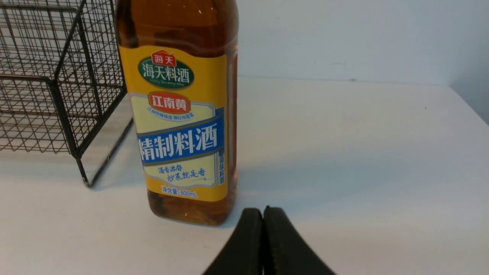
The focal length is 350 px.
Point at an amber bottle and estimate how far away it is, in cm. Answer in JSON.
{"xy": [177, 33], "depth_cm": 21.3}
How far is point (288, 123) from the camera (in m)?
0.476
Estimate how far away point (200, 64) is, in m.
0.223
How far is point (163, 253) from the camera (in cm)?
29.7
